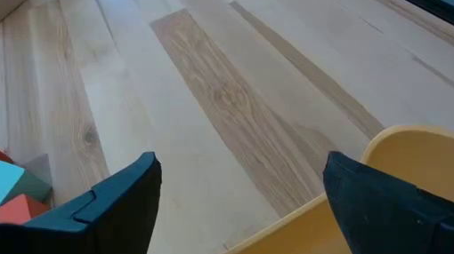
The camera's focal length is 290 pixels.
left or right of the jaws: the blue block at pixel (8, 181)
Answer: Left.
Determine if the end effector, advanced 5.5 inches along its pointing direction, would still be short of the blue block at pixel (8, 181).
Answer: No.
